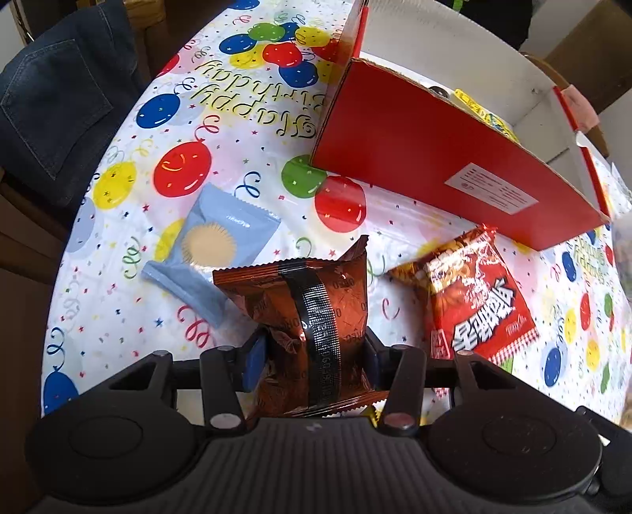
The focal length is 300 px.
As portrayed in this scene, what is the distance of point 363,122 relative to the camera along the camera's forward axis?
0.169m

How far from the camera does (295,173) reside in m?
0.224

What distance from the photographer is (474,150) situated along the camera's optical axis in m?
0.162

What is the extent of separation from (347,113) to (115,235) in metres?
0.181

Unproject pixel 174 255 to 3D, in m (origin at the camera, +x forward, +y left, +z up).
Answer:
(0.173, 0.087, 0.005)

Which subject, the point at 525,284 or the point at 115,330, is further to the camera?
the point at 525,284

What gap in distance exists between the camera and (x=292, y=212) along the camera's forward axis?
21.4 centimetres

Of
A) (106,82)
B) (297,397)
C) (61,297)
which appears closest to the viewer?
(297,397)

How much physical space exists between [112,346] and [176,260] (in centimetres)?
7.8

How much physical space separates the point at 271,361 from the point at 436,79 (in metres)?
0.380

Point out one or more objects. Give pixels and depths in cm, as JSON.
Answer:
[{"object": "black seam strip", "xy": [311, 316], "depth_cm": 12.8}, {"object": "balloon-printed birthday tablecloth", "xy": [236, 99], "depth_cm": 23.3}, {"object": "tan scalloped disc", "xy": [213, 253], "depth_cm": 17.7}, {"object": "yellow packet", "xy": [483, 113], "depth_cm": 30.0}]

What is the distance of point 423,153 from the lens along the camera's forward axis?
0.597 feet

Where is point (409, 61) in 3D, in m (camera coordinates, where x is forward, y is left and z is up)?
(0.292, -0.121, 0.253)

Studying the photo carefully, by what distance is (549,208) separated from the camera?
191 millimetres

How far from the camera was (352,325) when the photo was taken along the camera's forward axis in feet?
0.432

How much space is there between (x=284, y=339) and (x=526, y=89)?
424 millimetres

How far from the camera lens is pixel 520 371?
22.5cm
